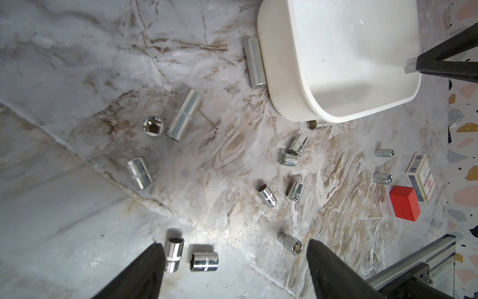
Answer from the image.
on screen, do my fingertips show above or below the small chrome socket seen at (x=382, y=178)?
below
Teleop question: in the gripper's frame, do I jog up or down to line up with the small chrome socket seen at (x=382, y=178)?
down
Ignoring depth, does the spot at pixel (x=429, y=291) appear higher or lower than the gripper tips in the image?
lower
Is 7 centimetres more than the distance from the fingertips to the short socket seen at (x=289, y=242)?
no
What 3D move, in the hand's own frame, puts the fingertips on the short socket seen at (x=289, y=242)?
6 centimetres right, 9 centimetres down and 7 centimetres forward
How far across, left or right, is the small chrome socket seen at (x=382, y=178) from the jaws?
26 centimetres right
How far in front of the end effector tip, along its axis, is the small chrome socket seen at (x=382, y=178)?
19 centimetres
